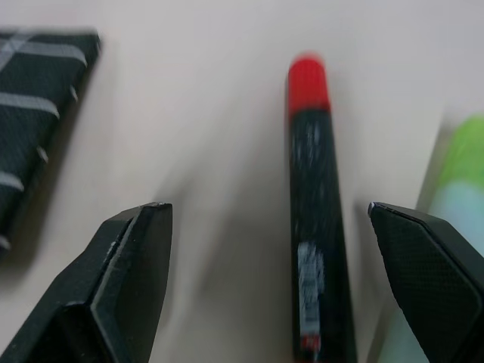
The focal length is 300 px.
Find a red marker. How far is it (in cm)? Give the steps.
Pixel: (314, 228)
Edge pixels: (290, 212), (341, 208)
Span in pixels = √((341 − 290)² + (212 − 208)²) = 51 px
Physical span ≈ 1.6 cm
Distance = focal length × physical span / span in pixels = 300 × 1.6 / 51 = 9.4 cm
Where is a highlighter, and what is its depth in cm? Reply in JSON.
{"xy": [454, 182], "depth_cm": 10.7}
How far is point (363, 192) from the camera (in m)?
0.113
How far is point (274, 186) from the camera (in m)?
0.114
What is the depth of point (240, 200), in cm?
11.1
